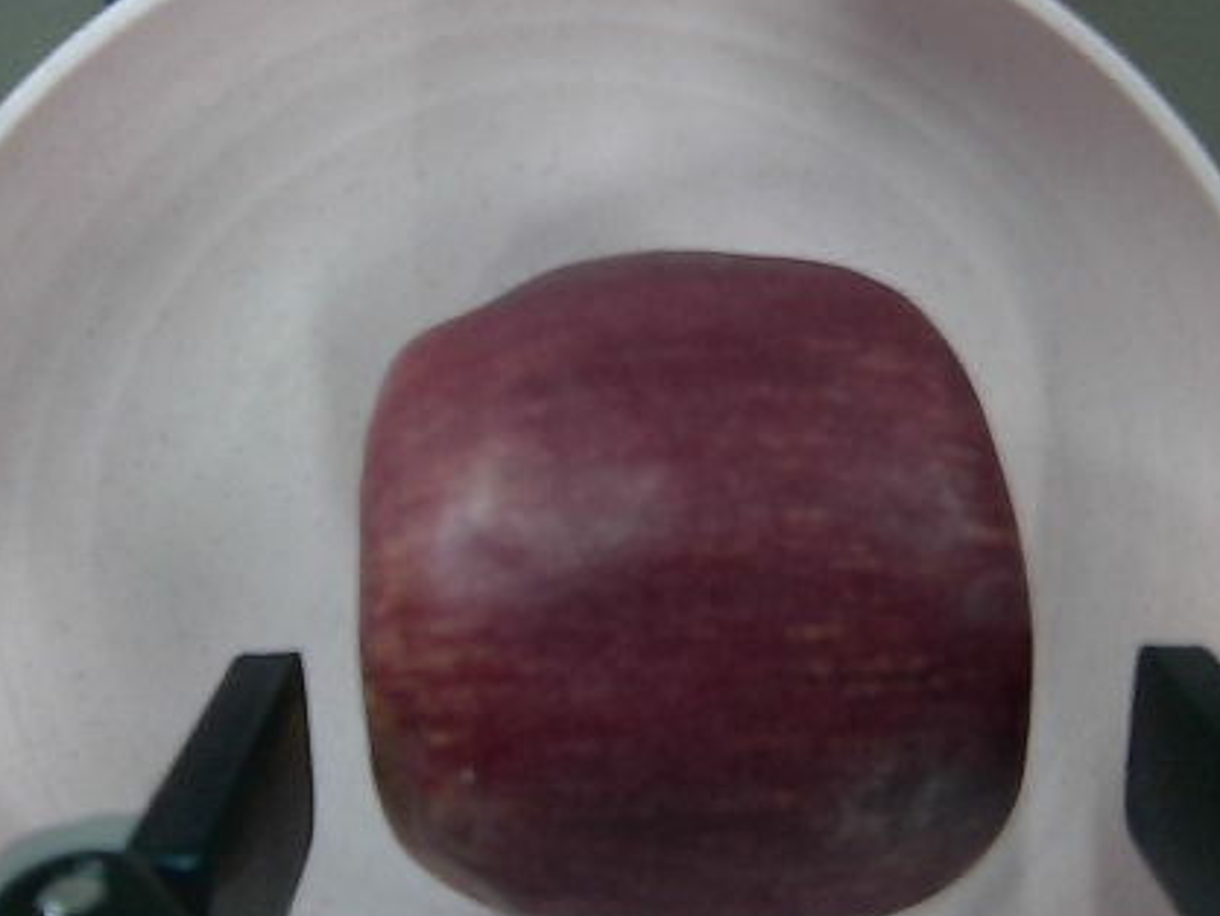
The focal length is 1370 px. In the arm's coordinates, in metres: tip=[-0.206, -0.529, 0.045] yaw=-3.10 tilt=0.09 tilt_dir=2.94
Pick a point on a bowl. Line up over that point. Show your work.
Bowl: pixel (440, 83)
Going straight down, the gripper lands at: (716, 690)
Error right in the picture ≈ -0.031 m
Error up in the picture ≈ 0.069 m
Picture right, in the arm's axes = (cos(yaw), sin(yaw)) = (cos(-3.10), sin(-3.10)) = (-0.999, -0.042)
Picture up, in the arm's axes = (-sin(yaw), cos(yaw)) = (0.042, -0.999)
Move = error right * picture right + error up * picture up = -0.031 * (-0.999, -0.042) + 0.069 * (0.042, -0.999) = (0.034, -0.068) m
New position = tip + move = (-0.206, -0.529) + (0.034, -0.068) = (-0.172, -0.597) m
Length of the move = sqrt(0.034^2 + (-0.068)^2) = 0.076 m
Lined up before moving (within 0.02 m)? 0.076 >= 0.02, so no
